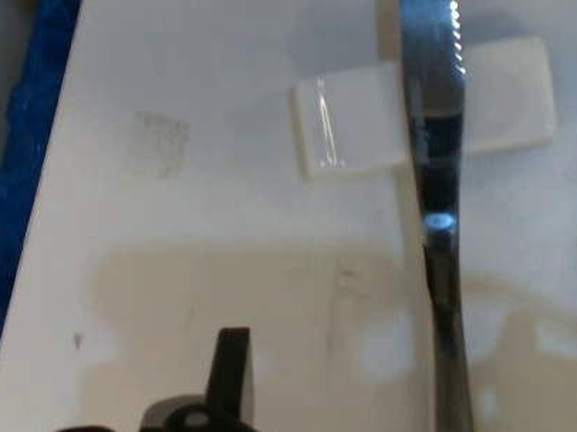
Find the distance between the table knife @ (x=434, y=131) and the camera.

9.6 inches

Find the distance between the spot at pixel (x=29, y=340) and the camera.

11.2 inches

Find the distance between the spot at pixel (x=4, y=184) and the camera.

19.7 inches

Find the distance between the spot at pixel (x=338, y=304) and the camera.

10.5 inches

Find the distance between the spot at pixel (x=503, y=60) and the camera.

9.5 inches

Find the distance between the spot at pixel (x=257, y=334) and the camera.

10.7 inches

